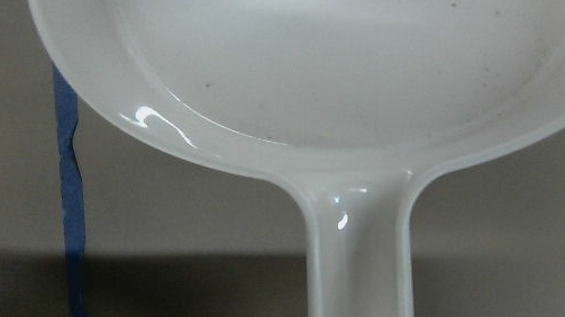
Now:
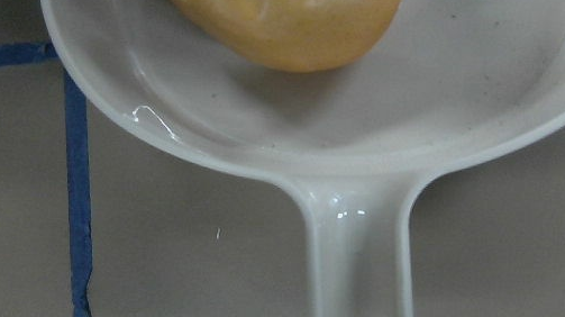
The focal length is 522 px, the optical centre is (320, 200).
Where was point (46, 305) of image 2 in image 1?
[32, 155]
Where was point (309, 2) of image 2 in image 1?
out of view
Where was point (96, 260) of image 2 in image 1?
[80, 111]
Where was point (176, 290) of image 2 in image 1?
hidden
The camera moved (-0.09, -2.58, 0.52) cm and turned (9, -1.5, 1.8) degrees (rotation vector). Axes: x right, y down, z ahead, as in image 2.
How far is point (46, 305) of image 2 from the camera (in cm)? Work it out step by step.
Match in image 1: (32, 155)
Lens distortion: small
Without the rotation = (32, 155) rotated by (-9, 1.5, -1.8) degrees = (50, 246)
Shift in y = 246 - 305 = -59 px
Pixels from centre = 246 - 200 = 46 px
Depth = (focal length * move down - pixels from centre * move ahead) / shift = (522 * (-2.58) - 46 * 0.52) / (-59) = (-1346.76 - 23.92) / (-59) = -1370.68 / (-59) = 23.2 cm
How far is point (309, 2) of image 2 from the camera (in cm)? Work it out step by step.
Match in image 1: out of view, so can't triangulate
Depth: about 19.1 cm
